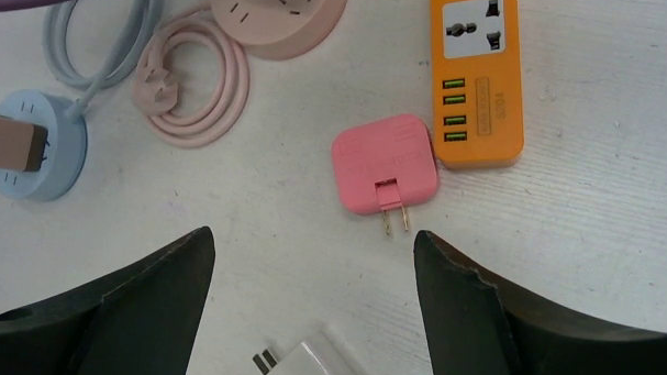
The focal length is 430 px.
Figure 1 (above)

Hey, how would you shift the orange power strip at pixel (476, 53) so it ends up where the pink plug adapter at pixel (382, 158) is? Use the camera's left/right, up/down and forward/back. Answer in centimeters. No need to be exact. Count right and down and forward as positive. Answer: [-5, 6, 3]
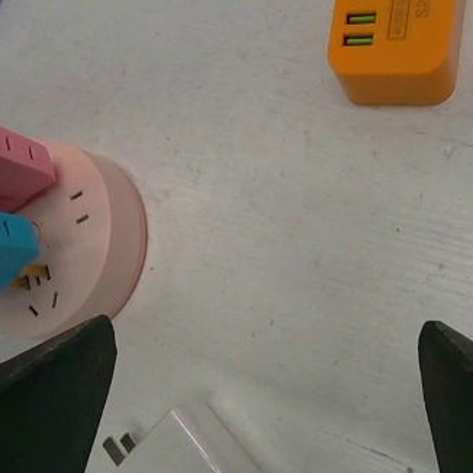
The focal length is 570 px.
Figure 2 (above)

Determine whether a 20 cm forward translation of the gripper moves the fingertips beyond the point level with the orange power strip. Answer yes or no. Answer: Yes.
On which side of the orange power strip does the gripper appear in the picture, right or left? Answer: left
